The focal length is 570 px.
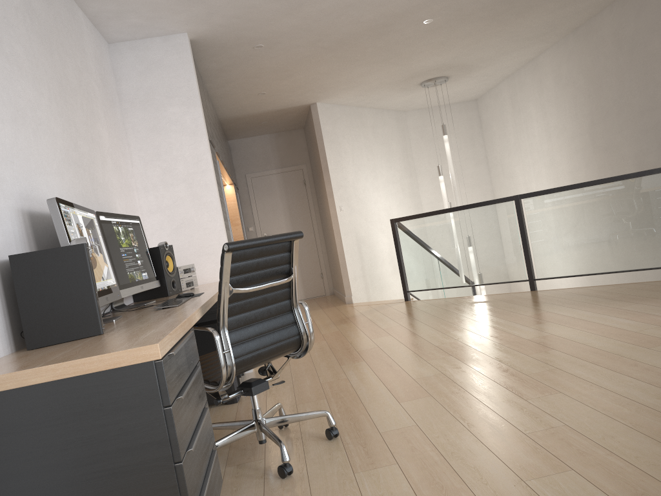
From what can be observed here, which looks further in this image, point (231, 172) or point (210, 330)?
point (231, 172)

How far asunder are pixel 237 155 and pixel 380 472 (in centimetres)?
737

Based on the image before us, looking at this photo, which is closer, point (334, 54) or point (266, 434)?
point (266, 434)

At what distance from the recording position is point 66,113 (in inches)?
120

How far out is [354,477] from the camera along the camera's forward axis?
2.23m

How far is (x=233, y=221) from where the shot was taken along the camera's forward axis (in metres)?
7.81

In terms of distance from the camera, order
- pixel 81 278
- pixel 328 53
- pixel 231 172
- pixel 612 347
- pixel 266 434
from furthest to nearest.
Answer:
pixel 231 172 → pixel 328 53 → pixel 612 347 → pixel 266 434 → pixel 81 278

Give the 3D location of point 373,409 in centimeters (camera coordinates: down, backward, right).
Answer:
(85, -302, 23)

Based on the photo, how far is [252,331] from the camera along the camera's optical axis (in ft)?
8.18

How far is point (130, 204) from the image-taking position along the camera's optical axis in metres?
4.13

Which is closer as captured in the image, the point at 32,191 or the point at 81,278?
the point at 81,278

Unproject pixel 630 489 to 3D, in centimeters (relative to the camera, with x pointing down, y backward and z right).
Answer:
(75, -178, 93)

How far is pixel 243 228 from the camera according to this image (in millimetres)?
8330

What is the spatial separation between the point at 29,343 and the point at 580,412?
2192 mm

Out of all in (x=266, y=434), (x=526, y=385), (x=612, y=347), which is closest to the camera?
(x=266, y=434)

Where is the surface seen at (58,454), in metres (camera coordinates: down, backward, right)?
(0.53, -1.48, -0.70)

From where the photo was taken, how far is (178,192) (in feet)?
14.6

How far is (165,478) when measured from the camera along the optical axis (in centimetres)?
151

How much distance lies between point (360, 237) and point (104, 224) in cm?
519

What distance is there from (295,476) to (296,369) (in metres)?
1.95

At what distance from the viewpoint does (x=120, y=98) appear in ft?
14.5

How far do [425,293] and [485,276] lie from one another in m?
1.14

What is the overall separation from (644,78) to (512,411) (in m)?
4.25
